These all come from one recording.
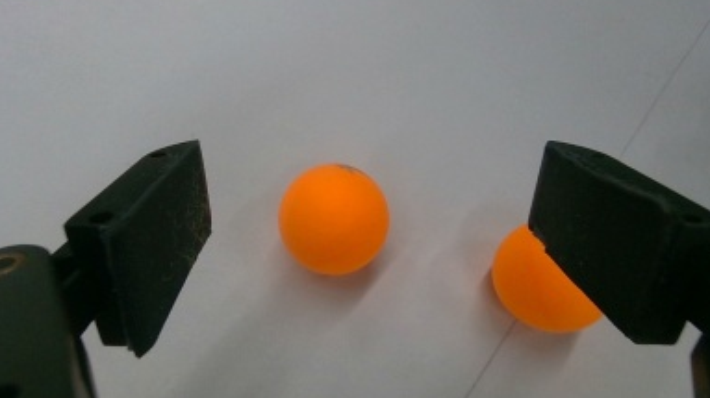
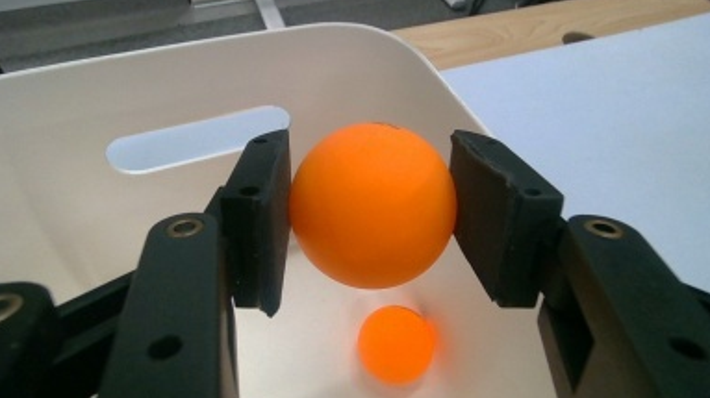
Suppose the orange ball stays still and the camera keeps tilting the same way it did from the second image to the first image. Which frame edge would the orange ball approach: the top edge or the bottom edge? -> the top edge
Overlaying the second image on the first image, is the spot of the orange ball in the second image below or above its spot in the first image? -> below
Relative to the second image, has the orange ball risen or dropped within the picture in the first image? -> risen
